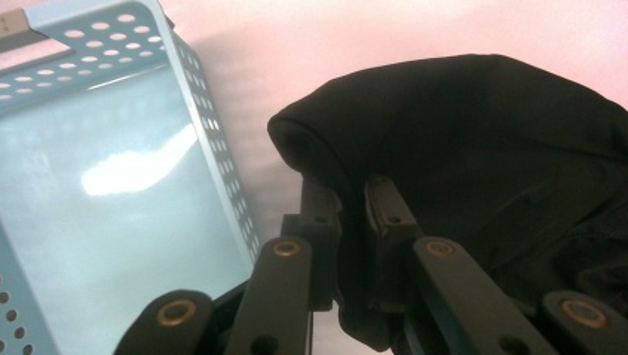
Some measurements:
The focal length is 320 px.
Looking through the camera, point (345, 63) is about 25 cm away.
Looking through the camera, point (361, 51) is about 25 cm away.
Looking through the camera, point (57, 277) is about 26 cm away.
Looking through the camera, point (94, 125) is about 24 cm away.
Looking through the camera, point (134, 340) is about 5 cm away.
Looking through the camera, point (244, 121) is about 25 cm away.
